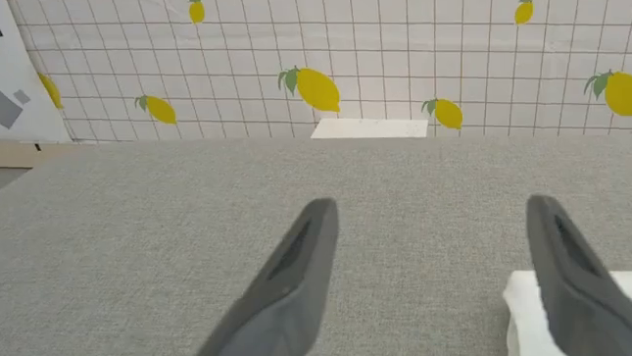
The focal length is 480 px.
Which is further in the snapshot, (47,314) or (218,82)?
(218,82)

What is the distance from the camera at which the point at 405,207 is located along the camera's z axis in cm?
33.2

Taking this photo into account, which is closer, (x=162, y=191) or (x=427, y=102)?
(x=162, y=191)

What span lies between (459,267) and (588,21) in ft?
2.195

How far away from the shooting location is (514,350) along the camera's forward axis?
0.215m

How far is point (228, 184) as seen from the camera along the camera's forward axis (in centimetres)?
39.4

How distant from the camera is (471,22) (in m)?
0.791

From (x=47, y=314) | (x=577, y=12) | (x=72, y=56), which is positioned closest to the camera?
(x=47, y=314)

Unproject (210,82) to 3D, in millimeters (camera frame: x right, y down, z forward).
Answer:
(-199, -184, 985)

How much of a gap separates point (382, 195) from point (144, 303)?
0.162 meters

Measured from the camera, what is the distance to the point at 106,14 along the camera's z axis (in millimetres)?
959

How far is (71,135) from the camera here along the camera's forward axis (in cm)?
113.1

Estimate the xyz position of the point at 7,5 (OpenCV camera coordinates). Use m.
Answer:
(-0.558, -0.317, 0.991)

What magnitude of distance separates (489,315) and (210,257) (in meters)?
0.174

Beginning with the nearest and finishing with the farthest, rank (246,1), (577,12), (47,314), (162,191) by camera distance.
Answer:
(47,314), (162,191), (577,12), (246,1)

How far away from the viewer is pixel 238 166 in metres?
0.418

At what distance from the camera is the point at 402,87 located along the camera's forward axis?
2.913ft

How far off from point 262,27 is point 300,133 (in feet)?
0.704

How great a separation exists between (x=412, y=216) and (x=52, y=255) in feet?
0.782

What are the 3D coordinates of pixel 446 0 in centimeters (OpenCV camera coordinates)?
(21.5, -29.9, 78.5)

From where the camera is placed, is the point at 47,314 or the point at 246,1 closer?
the point at 47,314

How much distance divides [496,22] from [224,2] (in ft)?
1.545

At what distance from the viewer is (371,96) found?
2.995 feet
